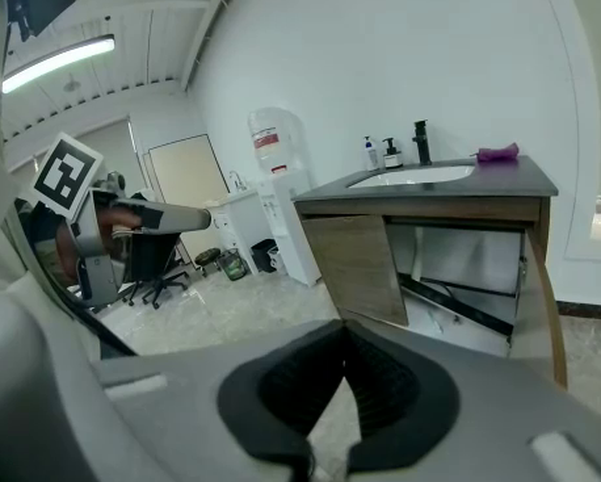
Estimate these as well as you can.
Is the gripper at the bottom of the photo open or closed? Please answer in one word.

Closed

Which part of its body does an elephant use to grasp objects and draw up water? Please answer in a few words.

Its trunk.

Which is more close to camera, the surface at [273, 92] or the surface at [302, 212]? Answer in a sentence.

In the comparison between the surface at [273, 92] and the surface at [302, 212], the closer to the camera is the surface at [302, 212].

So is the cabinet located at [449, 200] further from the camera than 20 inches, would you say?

No.

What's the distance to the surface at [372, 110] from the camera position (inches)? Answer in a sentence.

The camera sees the surface at [372, 110] at a depth of 30.7 inches.

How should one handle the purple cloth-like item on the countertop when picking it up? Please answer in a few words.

Pinch a raised fold and lift gently.

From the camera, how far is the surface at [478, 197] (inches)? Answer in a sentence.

Along the camera's viewing axis, the surface at [478, 197] is 11.2 inches out.

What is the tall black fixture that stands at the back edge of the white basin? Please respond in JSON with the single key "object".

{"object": "faucet"}

